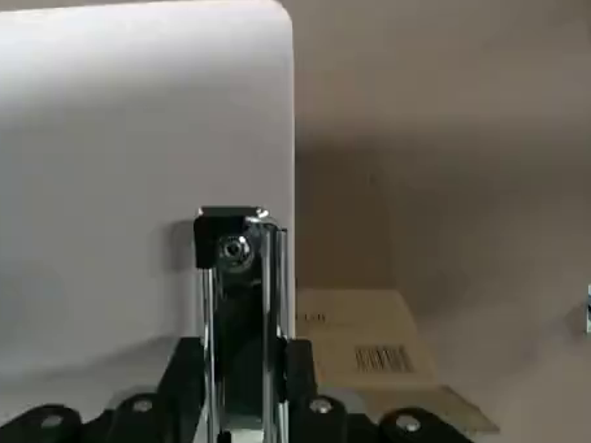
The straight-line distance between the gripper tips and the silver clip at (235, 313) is 2 centimeters.
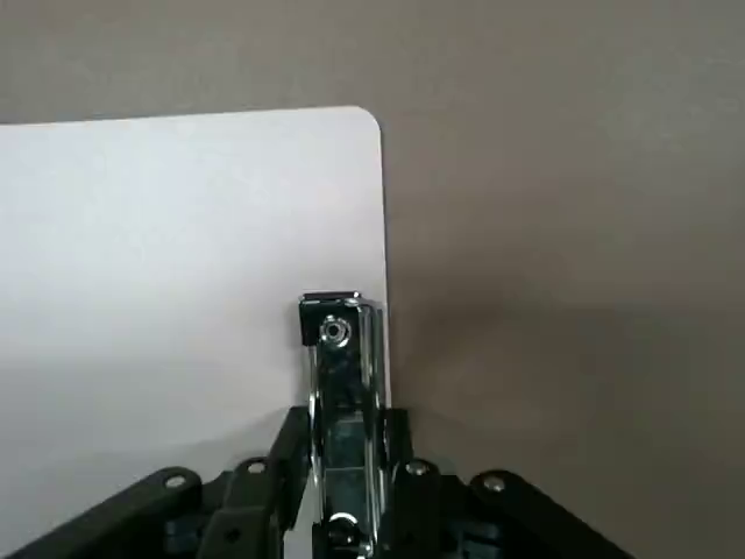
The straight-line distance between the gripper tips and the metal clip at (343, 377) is 3 centimeters.
